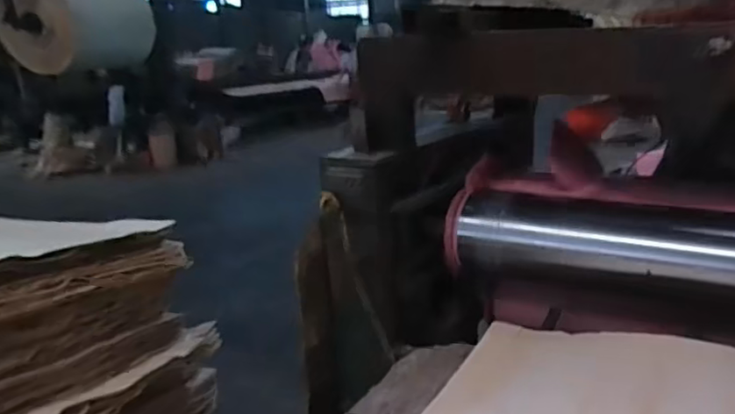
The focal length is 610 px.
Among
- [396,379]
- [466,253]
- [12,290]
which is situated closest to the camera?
[12,290]

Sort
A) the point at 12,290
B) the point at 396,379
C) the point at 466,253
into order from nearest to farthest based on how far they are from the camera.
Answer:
1. the point at 12,290
2. the point at 396,379
3. the point at 466,253

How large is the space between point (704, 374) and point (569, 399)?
0.796 ft

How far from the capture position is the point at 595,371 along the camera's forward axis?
1063mm

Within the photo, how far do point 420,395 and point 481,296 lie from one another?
552 mm

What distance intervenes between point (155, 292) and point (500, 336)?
0.79 metres

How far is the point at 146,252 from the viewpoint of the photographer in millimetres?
1398

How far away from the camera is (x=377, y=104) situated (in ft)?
4.84

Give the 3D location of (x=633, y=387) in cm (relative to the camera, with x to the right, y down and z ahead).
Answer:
(47.1, 31.8, 99.7)

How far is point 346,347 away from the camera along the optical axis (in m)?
1.48

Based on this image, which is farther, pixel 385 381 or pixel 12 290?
pixel 385 381

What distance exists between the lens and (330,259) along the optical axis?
140.5cm

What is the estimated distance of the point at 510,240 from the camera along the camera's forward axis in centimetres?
132.9

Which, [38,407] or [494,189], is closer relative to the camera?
[38,407]

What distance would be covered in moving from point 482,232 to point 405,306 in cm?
29.8

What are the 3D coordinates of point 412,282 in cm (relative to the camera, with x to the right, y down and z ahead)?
(12.2, 20.1, 156.3)

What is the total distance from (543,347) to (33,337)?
3.223 feet

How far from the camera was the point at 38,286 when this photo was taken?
1.21m

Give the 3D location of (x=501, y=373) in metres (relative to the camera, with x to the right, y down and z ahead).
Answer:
(0.255, 0.316, 1.102)

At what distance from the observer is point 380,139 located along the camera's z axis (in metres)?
1.49

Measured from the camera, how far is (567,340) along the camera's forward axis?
1170 millimetres

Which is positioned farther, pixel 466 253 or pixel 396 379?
pixel 466 253

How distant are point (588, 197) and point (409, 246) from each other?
1.502 feet
